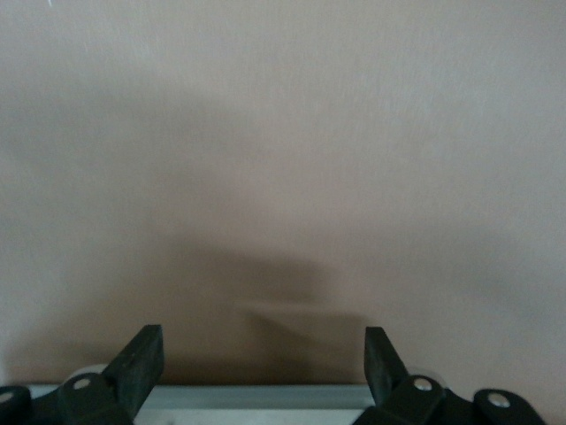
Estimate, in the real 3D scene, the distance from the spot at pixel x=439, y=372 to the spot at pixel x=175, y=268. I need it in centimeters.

18cm.

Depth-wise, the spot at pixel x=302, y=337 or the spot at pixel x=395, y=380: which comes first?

The spot at pixel x=395, y=380.

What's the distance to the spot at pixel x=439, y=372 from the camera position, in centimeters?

22cm.

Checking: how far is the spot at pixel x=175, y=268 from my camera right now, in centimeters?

20cm.

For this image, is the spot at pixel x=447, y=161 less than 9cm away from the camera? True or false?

False.

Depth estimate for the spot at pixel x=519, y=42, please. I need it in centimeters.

17cm.

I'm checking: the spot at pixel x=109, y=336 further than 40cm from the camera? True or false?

False.

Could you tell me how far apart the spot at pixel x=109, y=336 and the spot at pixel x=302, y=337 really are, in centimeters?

12cm.

